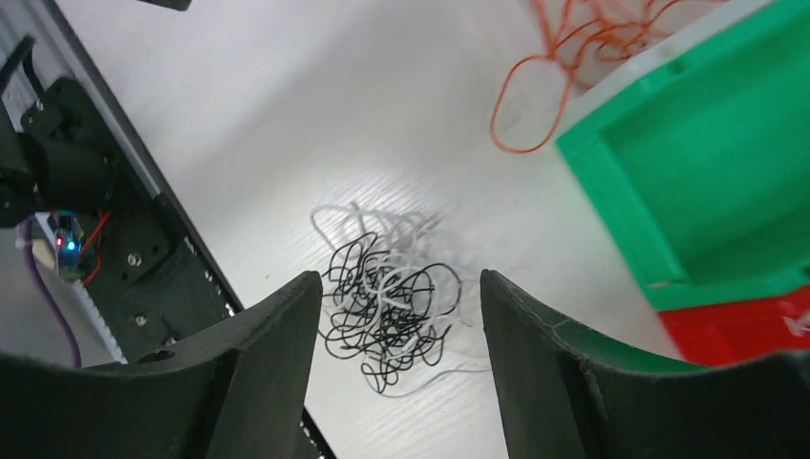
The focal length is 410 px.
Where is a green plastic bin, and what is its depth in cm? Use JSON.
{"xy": [687, 153], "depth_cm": 26.4}
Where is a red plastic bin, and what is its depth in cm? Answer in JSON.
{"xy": [724, 334], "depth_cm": 22.4}
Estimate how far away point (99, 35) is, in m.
0.374
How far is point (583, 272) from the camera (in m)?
0.281
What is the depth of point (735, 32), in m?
0.192
